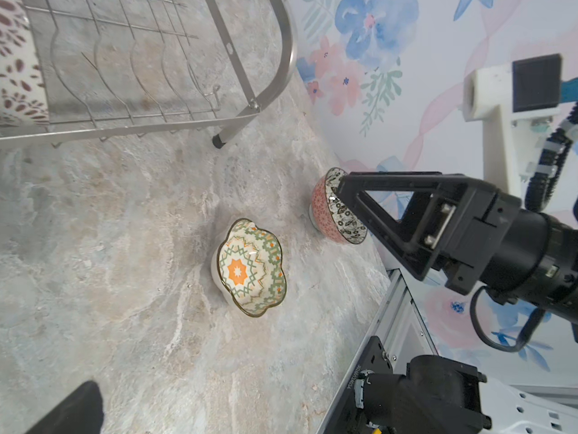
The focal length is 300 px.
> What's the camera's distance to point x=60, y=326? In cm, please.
20.7 cm
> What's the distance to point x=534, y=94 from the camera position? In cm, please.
21.9 cm
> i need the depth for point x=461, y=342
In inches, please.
27.7 in
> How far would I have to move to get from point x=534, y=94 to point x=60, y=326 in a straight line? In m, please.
0.361 m
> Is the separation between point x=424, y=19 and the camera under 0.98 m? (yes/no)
yes
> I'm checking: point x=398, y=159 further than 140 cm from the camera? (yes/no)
no
